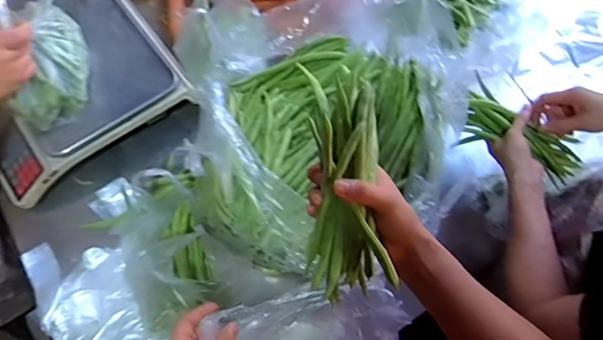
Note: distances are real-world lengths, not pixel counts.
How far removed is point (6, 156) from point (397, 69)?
636 mm

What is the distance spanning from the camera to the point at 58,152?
0.68m

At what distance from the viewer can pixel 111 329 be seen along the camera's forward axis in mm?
680

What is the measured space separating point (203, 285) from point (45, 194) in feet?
1.07

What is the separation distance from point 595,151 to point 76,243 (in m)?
0.88

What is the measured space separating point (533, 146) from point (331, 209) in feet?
1.34

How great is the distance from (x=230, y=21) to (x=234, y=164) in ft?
1.17

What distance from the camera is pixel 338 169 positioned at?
43.4 centimetres

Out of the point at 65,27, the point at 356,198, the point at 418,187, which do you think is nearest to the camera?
the point at 356,198

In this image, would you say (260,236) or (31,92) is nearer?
(260,236)

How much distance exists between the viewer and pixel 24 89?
64.6 cm

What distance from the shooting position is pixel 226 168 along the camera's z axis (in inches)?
22.39

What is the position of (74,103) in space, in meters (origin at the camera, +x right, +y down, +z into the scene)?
(-0.338, -0.098, 0.684)

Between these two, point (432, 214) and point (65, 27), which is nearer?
point (432, 214)

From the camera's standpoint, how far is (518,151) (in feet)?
2.15

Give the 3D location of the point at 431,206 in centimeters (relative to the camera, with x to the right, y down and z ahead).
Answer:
(16.8, 4.8, 59.4)

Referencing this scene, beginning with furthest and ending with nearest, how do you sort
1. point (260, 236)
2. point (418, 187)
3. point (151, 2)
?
point (151, 2) → point (418, 187) → point (260, 236)

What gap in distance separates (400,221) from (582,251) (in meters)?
0.28

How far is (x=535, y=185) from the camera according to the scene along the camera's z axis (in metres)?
0.65

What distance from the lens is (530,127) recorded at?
0.69 meters

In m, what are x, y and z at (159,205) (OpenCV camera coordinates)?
(-0.230, 0.058, 0.741)

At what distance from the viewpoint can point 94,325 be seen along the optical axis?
669 millimetres

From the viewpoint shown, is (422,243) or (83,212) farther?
(83,212)
